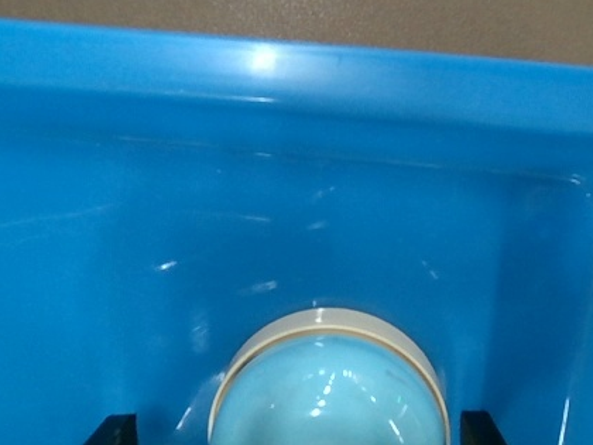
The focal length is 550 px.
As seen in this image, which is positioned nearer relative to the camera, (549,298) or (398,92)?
(398,92)

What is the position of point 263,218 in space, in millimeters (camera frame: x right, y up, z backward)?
(-9, 1, -149)

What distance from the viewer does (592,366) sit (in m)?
0.140

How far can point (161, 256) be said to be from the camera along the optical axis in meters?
0.154

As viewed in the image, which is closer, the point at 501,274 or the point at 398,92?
the point at 398,92

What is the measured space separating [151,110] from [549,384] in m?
0.128

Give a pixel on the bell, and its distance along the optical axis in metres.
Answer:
(326, 431), 0.121 metres

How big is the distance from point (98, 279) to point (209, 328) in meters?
0.034

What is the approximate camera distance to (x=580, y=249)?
140 millimetres

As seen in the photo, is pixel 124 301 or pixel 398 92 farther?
pixel 124 301

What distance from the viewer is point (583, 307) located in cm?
14.2

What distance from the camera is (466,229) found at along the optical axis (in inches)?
5.64

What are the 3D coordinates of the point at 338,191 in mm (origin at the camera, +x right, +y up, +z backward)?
(11, 8, -146)

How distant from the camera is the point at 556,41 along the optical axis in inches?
5.46

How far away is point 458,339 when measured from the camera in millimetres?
149

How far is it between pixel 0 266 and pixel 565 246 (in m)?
0.156

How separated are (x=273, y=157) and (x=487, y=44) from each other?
2.52 inches

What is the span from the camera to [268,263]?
0.151m
